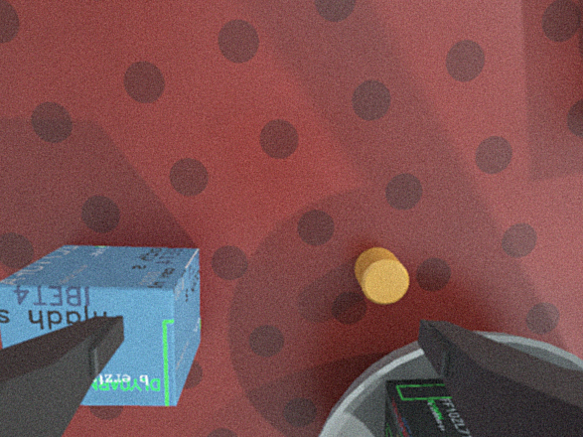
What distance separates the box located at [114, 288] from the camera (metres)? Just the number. 0.179
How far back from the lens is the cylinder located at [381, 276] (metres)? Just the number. 0.218
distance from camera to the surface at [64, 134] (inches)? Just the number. 8.8
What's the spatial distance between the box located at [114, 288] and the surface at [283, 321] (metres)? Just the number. 0.102
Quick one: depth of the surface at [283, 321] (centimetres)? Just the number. 24.8
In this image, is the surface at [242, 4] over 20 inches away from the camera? no
